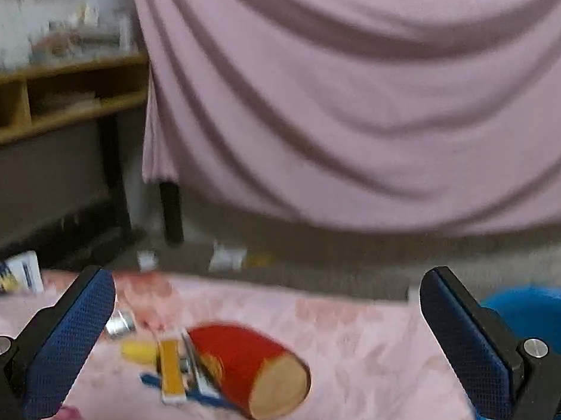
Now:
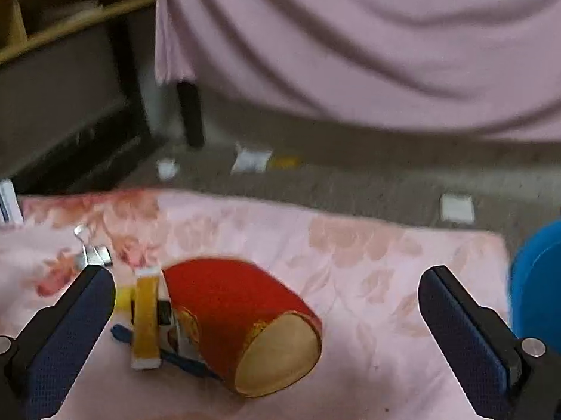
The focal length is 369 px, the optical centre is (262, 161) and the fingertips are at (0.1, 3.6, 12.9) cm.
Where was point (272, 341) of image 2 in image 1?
[275, 376]
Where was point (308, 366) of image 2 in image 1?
[301, 398]
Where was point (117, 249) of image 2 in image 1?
[138, 317]
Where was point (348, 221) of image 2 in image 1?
[325, 299]
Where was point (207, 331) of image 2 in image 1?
[228, 369]
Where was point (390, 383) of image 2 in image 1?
[363, 407]
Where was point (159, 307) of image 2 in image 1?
[180, 360]
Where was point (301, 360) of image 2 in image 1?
[295, 393]
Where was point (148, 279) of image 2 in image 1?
[169, 340]
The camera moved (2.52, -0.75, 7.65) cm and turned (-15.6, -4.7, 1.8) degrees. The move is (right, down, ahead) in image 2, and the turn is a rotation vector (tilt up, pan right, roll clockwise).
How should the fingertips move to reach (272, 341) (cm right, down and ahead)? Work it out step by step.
Same point in image 1: (275, 376)
Lens distortion: too large to triangulate
Estimated depth ≈ 14.6 cm
Right of the camera ≈ 0.4 cm
Down from the camera ≈ 7.8 cm
From the fingertips = (right, down, depth) - fingertips = (0.4, 7.8, 14.6) - (0.1, 3.6, 12.9) = (0.3, 4.2, 1.7) cm
Between the fingers? no
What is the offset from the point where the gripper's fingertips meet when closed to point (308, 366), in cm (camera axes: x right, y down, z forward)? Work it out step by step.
Same point in image 1: (301, 398)
Lens distortion: too large to triangulate
Estimated depth ≈ 15.8 cm
Right of the camera ≈ 2.2 cm
Down from the camera ≈ 10.0 cm
From the fingertips = (right, down, depth) - fingertips = (2.2, 10.0, 15.8) - (0.1, 3.6, 12.9) = (2.1, 6.4, 2.9) cm
Between the fingers? no
